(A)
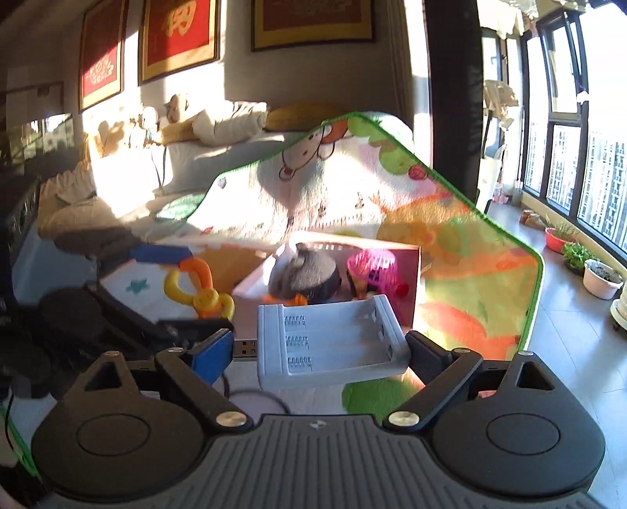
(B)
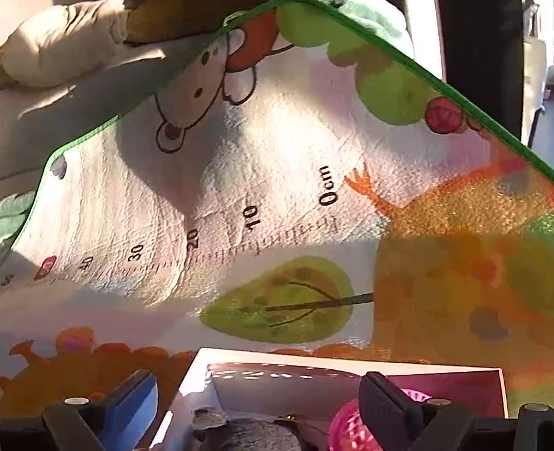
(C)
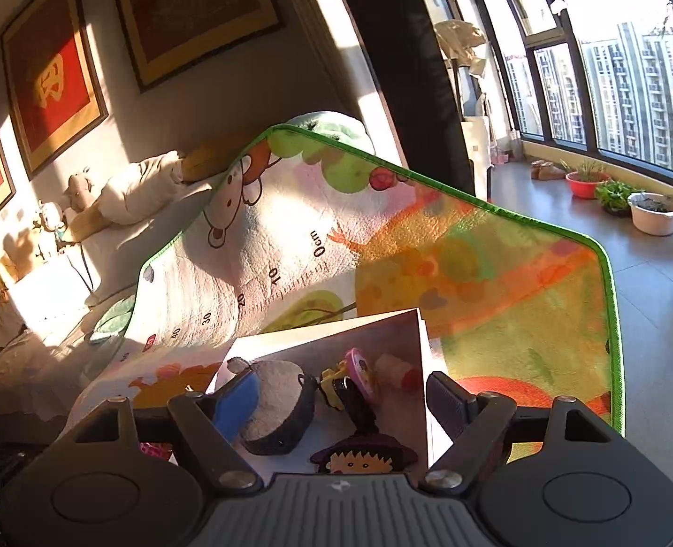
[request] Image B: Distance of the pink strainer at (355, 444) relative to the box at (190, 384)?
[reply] Close to 107mm.
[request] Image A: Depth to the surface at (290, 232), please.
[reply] I'd say 757mm.
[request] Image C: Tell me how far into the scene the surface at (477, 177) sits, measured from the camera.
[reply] Estimated at 1322mm.
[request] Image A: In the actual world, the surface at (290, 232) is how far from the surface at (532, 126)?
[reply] I get 3579mm.
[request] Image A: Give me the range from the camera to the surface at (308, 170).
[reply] Its depth is about 766mm.
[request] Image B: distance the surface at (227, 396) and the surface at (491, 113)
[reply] Close to 992mm.
